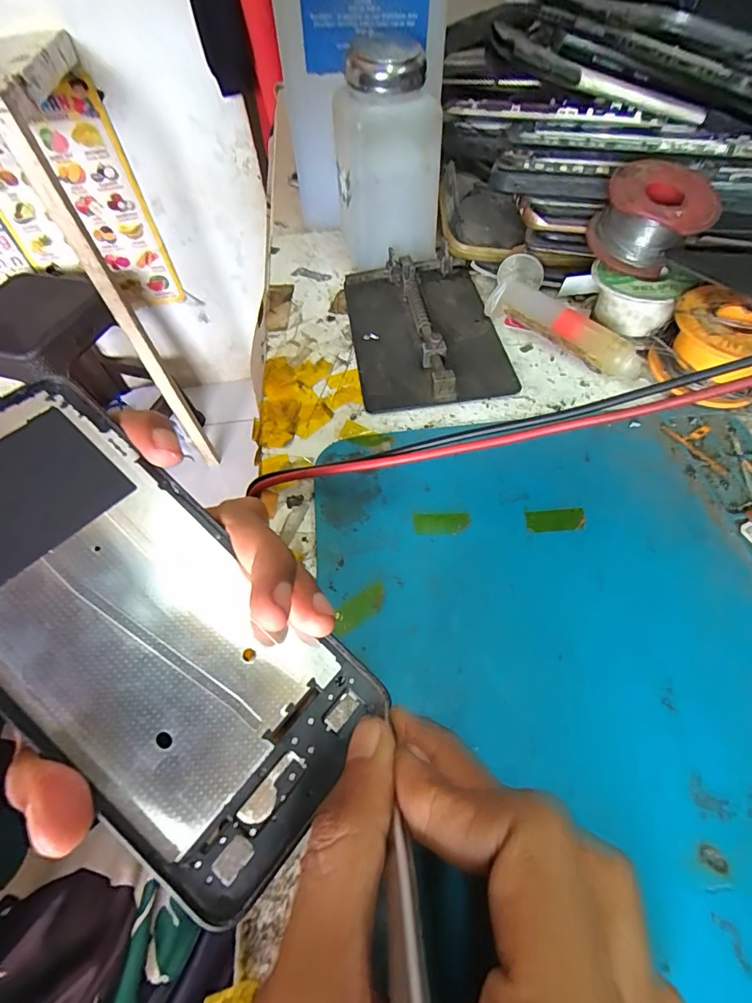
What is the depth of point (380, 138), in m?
0.237
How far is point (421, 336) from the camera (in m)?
0.243
